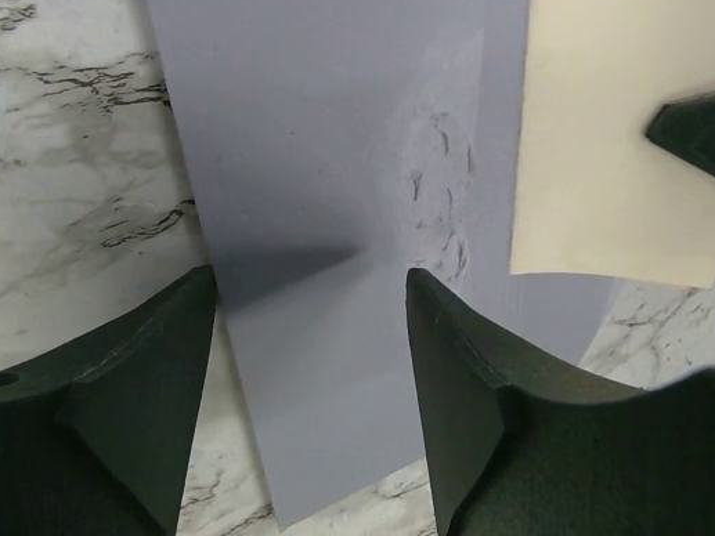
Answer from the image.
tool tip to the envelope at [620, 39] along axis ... 65 mm
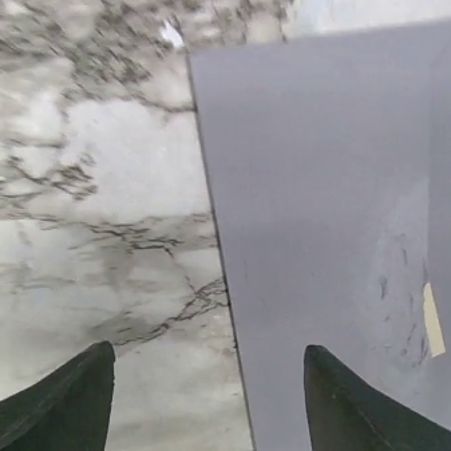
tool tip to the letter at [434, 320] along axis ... 59 mm
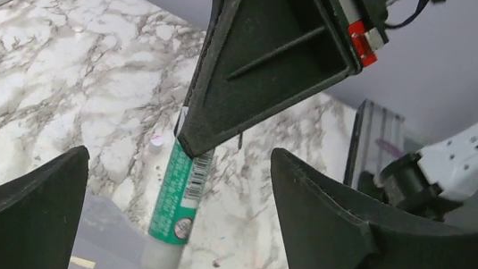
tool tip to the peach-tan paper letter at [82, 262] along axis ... 44 mm
